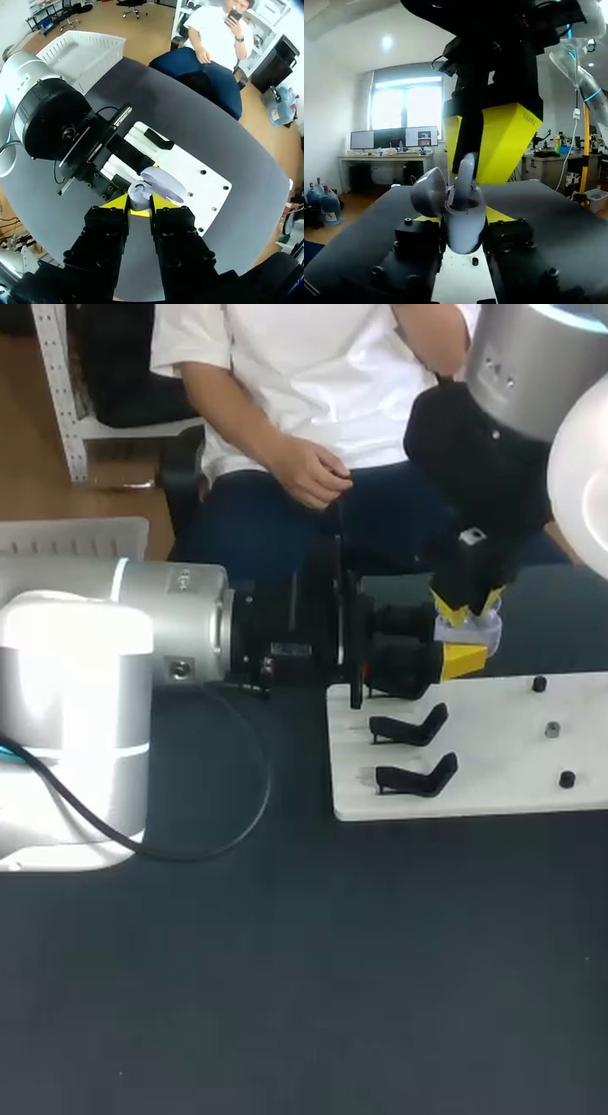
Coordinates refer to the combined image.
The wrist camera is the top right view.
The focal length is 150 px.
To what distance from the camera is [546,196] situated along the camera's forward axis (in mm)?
453

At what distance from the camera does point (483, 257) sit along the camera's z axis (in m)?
0.216

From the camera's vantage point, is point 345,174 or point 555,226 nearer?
point 555,226

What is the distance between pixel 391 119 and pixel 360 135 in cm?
71.5

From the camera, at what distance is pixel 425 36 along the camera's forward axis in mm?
1851

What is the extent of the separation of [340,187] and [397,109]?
6.211ft

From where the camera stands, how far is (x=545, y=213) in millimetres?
345

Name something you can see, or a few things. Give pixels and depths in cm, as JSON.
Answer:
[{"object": "pale earbud", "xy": [468, 169], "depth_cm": 7.9}, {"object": "earbud case", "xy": [465, 234], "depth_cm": 7.1}]

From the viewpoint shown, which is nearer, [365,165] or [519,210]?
[519,210]

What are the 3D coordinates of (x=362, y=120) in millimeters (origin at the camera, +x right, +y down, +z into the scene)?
(-1959, -656, 2692)

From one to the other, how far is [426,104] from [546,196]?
272.2 cm

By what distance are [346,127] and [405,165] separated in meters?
1.488

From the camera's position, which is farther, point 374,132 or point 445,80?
point 445,80

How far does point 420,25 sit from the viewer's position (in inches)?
62.21

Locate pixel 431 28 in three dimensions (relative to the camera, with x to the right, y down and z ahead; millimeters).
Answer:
(-398, -1825, 1676)

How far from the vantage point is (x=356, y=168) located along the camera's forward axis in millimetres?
2476

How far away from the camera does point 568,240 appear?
20.9 cm

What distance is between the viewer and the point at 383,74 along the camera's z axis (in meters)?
2.698
